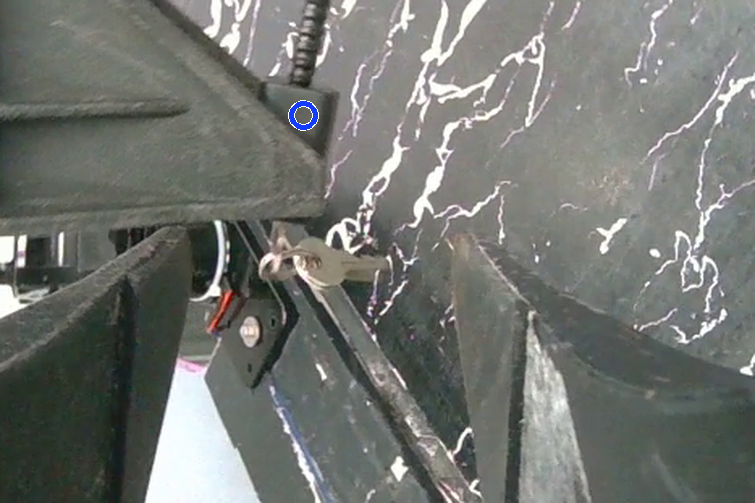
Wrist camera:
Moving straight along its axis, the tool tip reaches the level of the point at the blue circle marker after 24 millimeters.
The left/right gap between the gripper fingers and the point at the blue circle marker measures 3 millimeters left.
